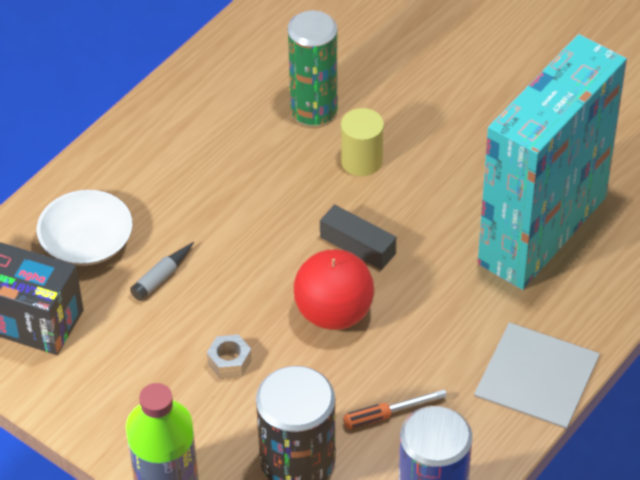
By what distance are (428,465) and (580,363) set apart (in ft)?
0.914

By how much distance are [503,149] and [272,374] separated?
12.45 inches

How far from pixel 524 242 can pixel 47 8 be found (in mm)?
1768

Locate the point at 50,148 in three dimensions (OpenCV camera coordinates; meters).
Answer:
(-0.453, -0.154, 3.407)

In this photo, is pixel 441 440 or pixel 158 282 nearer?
pixel 441 440

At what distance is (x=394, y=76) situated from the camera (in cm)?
230.5

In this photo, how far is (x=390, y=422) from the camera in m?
2.003

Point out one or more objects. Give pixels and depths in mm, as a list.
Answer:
- nut [229,347]: 2053 mm
- cylinder [362,142]: 2167 mm

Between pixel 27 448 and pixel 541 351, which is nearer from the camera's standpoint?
pixel 541 351

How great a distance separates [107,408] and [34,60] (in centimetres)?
162.1

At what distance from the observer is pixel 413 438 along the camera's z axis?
6.053 feet

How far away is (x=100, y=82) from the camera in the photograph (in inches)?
137.94

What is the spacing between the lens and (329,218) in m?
2.134

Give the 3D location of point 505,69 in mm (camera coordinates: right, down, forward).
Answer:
(211, -194, 2310)

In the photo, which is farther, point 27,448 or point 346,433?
point 27,448

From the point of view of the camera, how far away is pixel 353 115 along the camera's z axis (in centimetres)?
218.5

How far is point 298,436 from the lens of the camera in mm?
1878

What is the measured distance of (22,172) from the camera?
3.374 metres
